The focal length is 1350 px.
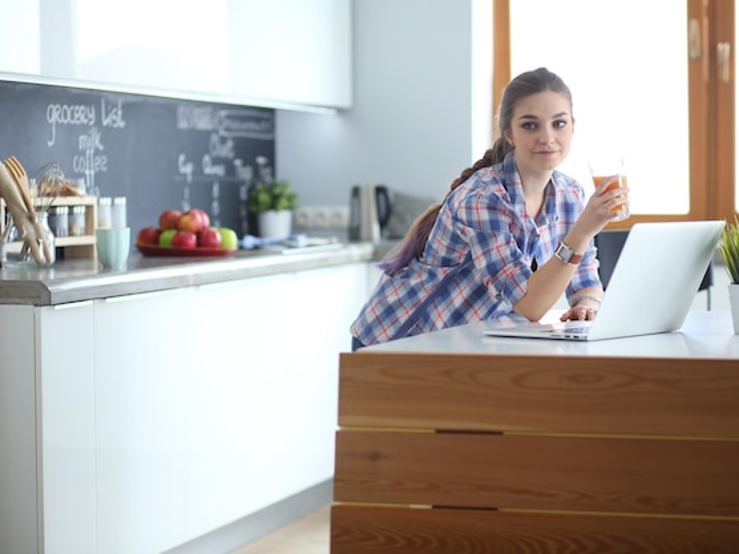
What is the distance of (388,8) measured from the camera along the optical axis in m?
5.11

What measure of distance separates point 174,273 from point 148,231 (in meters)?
0.66

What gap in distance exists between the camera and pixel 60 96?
4.02 m

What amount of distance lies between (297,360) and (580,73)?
5.34ft

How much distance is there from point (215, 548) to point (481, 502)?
1878mm

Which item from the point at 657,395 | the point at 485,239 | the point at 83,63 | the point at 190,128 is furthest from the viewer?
the point at 190,128

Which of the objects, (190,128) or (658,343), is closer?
(658,343)

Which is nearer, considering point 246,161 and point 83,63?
point 83,63

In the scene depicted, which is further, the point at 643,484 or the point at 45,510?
the point at 45,510

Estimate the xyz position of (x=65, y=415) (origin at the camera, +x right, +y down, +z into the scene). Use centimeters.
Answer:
(-70, 32, 313)

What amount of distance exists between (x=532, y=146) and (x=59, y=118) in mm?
1682

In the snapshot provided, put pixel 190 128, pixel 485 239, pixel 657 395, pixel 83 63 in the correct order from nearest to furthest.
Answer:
pixel 657 395, pixel 485 239, pixel 83 63, pixel 190 128

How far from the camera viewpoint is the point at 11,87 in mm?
3794

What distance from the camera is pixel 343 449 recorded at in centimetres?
227

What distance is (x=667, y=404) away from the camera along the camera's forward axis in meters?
2.21

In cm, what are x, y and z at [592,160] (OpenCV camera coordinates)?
(43, -22, 259)

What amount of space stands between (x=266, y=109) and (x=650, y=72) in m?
1.46

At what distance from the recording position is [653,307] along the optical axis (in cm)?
254

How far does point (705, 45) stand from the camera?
488cm

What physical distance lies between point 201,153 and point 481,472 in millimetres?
2786

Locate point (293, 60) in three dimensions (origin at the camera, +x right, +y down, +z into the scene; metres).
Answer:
(-0.27, -0.75, 4.72)

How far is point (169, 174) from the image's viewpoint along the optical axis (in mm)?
4609

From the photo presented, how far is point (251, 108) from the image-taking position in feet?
16.9
